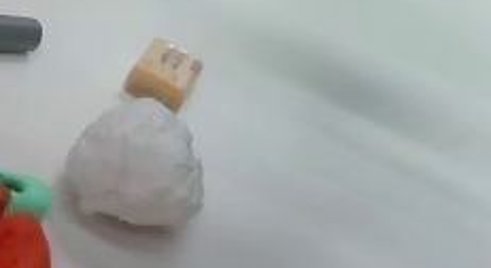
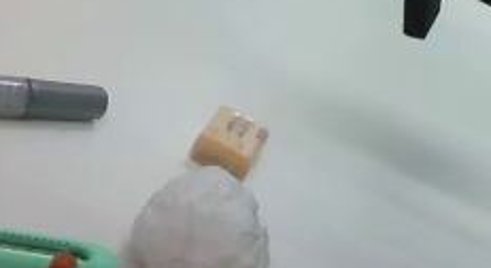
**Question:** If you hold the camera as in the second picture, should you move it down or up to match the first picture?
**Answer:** down

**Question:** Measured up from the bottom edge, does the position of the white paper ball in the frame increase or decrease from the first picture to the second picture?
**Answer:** decrease

